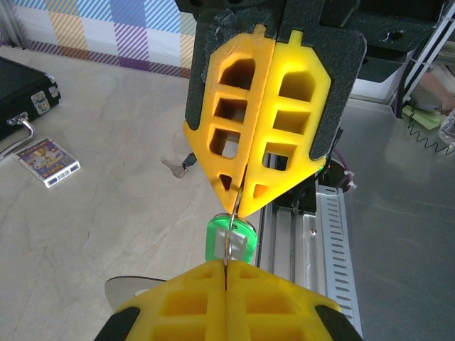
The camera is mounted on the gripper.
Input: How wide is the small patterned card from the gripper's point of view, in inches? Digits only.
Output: 2.4
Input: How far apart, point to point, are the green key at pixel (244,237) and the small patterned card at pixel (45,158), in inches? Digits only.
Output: 18.1
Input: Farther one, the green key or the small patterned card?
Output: small patterned card
